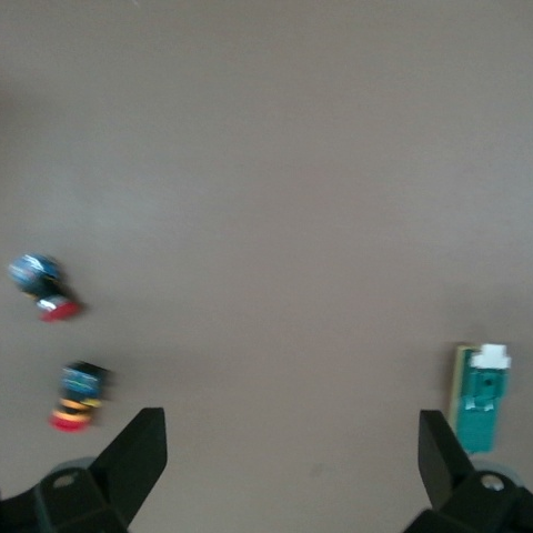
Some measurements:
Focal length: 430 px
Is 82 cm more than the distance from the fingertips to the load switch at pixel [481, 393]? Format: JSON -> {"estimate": true}
